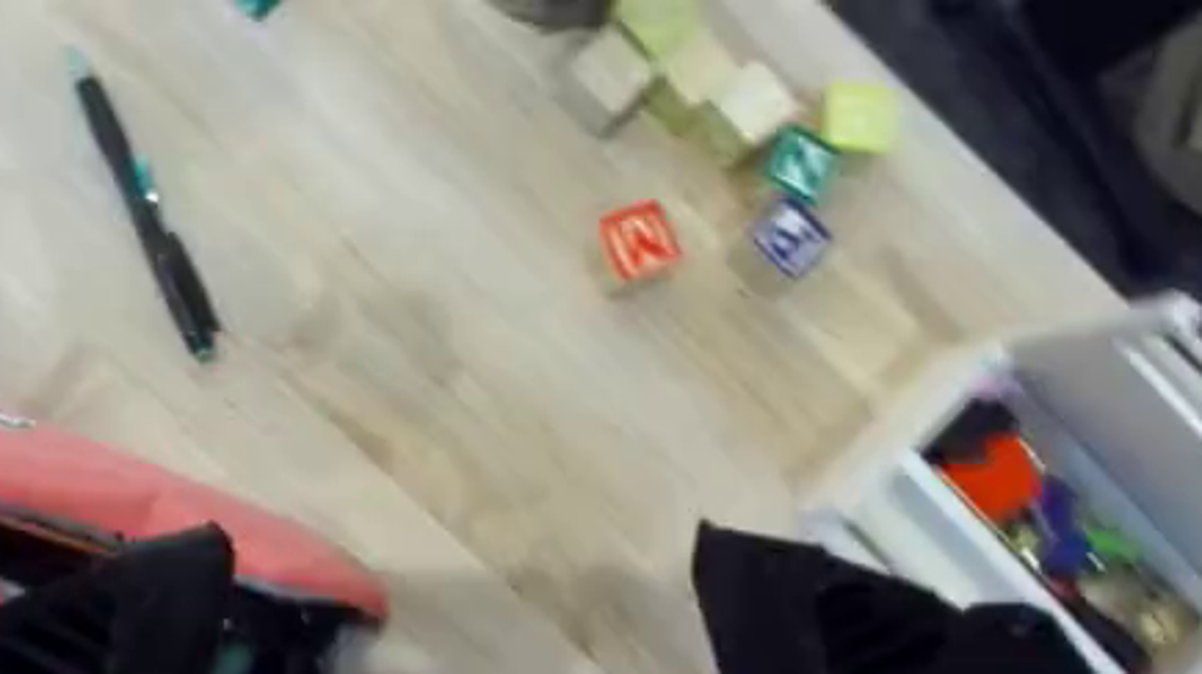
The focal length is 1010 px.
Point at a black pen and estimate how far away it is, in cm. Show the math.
Location: (178, 277)
Endpoints: (77, 53), (212, 356)
Apparent span = √((212 − 77)² + (356 − 53)²) = 332 px
Actual span ≈ 14.6 cm
Distance = focal length × actual span / apparent span = 1010 × 14.6 / 332 = 44.4 cm
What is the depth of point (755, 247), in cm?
45.0
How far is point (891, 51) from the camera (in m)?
1.430
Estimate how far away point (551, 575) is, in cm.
45.4
